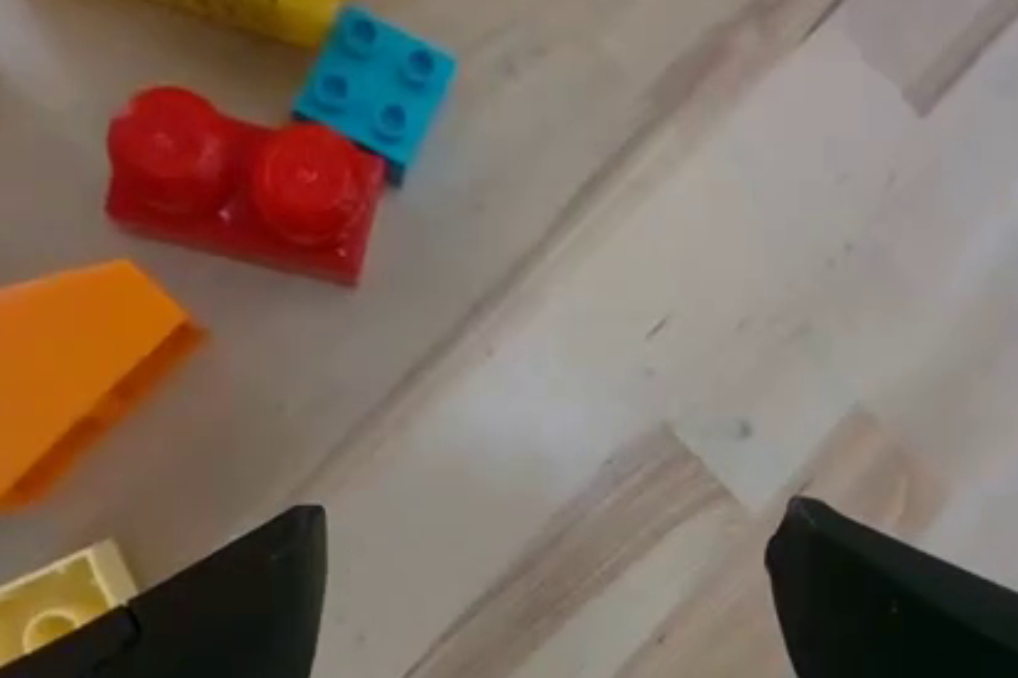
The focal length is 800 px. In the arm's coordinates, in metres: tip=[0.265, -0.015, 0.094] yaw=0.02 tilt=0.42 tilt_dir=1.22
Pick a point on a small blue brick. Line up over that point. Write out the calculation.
Small blue brick: at (378, 82)
Where the gripper would land: (448, 482)
Error right in the image ≈ -0.021 m
Error up in the image ≈ 0.101 m
Image right, in the arm's axes = (cos(yaw), sin(yaw)) = (cos(0.02), sin(0.02)) = (1.000, 0.020)
Image up, in the arm's axes = (-sin(yaw), cos(yaw)) = (-0.020, 1.000)
Move = error right × image right + error up × image up = -0.021 × (1.000, 0.020) + 0.101 × (-0.020, 1.000) = (-0.023, 0.101) m
Goal = tip + move = (0.265, -0.015) + (-0.023, 0.101) = (0.242, 0.086) m
Distance to move = √((-0.023)² + 0.101²) = 0.104 m
Lined up already (within 0.02 m)? 0.104 ≥ 0.02, so no
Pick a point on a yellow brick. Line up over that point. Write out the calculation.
Yellow brick: at (50, 600)
Where the gripper would land: (448, 482)
Error right in the image ≈ -0.095 m
Error up in the image ≈ -0.025 m
Image right, in the arm's axes = (cos(yaw), sin(yaw)) = (cos(0.02), sin(0.02)) = (1.000, 0.020)
Image up, in the arm's axes = (-sin(yaw), cos(yaw)) = (-0.020, 1.000)
Move = error right × image right + error up × image up = -0.095 × (1.000, 0.020) + (-0.025) × (-0.020, 1.000) = (-0.095, -0.027) m
Goal = tip + move = (0.265, -0.015) + (-0.095, -0.027) = (0.170, -0.042) m
Distance to move = √((-0.095)² + (-0.027)²) = 0.099 m
Lined up already (within 0.02 m)? 0.099 ≥ 0.02, so no
